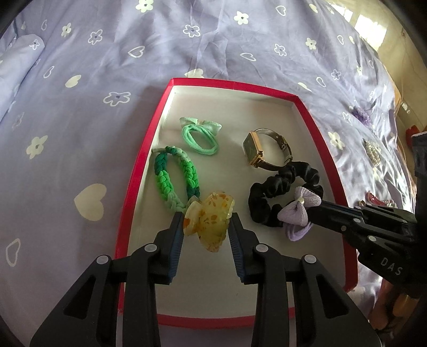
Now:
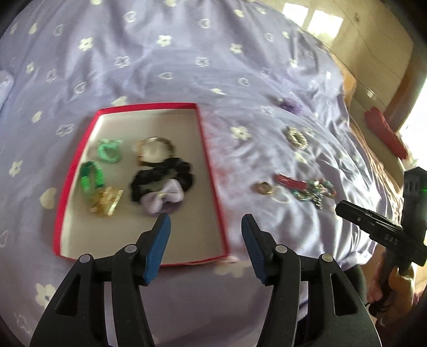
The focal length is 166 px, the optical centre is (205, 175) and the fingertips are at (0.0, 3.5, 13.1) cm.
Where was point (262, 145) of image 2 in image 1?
[354, 157]
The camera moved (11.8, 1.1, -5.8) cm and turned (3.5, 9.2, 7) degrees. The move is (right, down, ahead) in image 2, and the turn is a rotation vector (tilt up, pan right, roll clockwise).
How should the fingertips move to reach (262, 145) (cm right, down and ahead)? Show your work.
Match in image 1: (354, 157)
Lens distortion: too large to triangulate
Depth ≈ 31.2 cm
Right of the camera ≈ 11.2 cm
Down from the camera ≈ -6.1 cm
From the fingertips = (right, down, depth) − fingertips = (11.2, -6.1, 31.2) − (0.0, 3.5, 13.1) = (11.2, -9.6, 18.1) cm
Between the fingers? no
